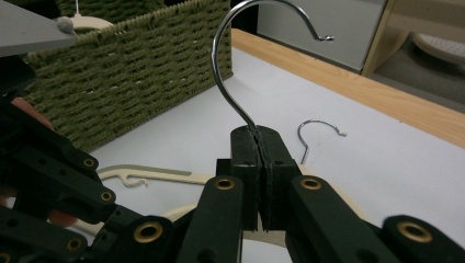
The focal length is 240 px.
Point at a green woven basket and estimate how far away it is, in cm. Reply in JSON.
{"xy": [112, 80], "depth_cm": 24.8}
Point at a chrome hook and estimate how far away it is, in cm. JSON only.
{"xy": [339, 133], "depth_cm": 27.0}
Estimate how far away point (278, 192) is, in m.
0.080
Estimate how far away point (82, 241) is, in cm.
10.3
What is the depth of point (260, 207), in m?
0.086
